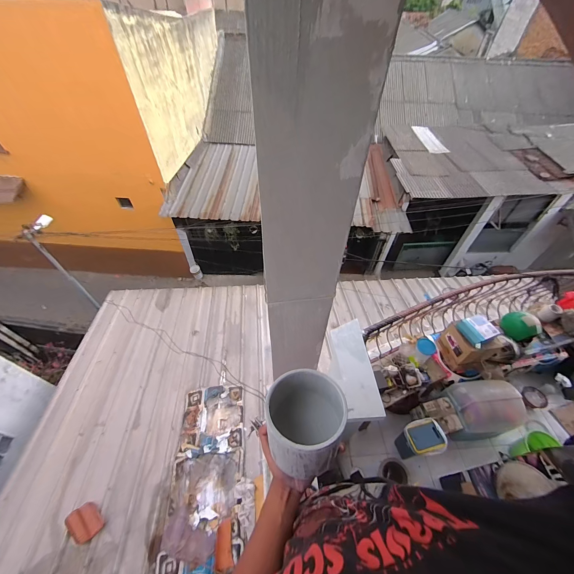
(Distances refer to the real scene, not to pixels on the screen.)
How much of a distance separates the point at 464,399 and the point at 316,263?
8.340 feet

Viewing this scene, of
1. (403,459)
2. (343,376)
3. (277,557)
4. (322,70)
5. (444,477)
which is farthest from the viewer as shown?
(403,459)

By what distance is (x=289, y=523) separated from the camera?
0.429 m

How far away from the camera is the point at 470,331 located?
7.114 ft

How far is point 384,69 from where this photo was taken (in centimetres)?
26.2

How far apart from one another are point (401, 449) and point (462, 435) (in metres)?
0.521

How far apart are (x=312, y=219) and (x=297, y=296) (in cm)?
18.7

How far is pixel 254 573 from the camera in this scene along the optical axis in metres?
0.376

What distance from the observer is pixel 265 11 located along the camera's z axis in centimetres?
22.5

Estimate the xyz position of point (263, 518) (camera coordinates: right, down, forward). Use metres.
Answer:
(-0.038, 0.373, 0.432)

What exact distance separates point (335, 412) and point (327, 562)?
227mm

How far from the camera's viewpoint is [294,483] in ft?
1.522

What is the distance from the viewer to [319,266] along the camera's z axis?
1.585 ft

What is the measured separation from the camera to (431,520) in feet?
0.836

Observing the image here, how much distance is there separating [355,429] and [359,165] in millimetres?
2558

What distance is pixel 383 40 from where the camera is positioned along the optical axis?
0.245 meters

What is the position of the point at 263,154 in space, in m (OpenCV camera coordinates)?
(-0.028, -0.157, 0.317)

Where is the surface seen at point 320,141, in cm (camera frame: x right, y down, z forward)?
(4.0, -17.2, 31.4)

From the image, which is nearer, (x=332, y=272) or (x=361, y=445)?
(x=332, y=272)

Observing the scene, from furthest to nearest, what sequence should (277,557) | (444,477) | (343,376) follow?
1. (444,477)
2. (343,376)
3. (277,557)

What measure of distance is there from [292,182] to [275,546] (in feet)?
1.750

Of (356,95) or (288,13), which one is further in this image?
(356,95)

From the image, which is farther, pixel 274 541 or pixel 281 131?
pixel 274 541
